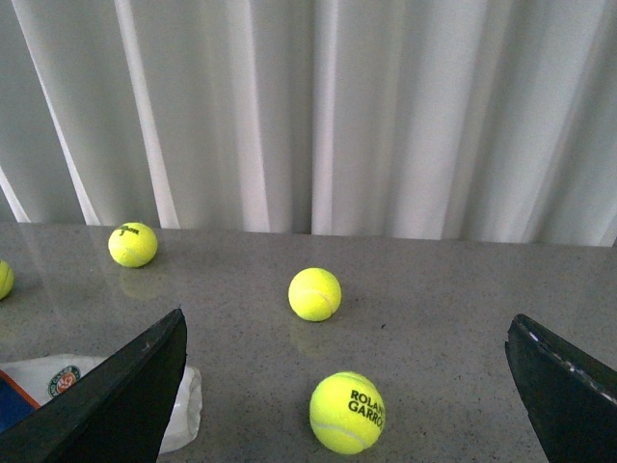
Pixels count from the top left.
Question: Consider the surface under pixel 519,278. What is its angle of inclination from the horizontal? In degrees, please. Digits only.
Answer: 0

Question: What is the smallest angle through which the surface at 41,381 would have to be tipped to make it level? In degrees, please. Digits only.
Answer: 18

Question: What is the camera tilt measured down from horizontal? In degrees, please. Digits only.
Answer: 29

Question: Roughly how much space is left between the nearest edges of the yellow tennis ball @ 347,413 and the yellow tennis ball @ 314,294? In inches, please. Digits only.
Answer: 5.1

